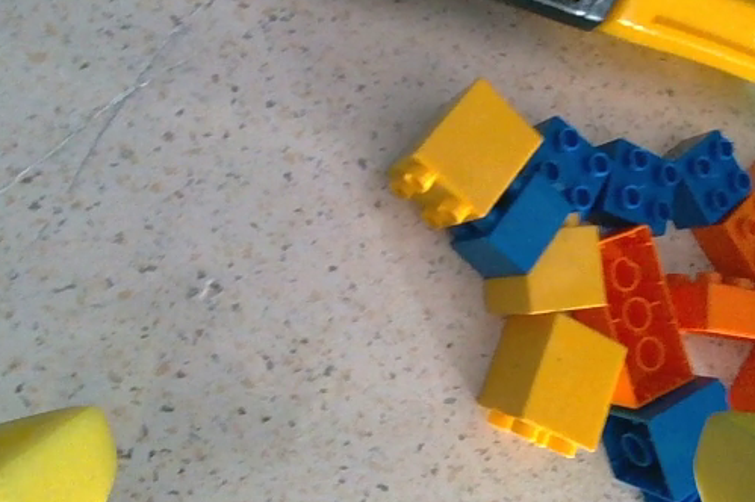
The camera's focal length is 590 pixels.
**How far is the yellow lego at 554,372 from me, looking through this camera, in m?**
0.197 meters

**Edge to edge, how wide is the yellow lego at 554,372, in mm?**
42 millimeters

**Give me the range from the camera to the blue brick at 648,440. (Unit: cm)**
21.2 centimeters

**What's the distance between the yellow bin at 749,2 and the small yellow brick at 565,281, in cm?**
13.9 centimeters

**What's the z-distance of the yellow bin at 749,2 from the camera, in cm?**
23.2 centimeters

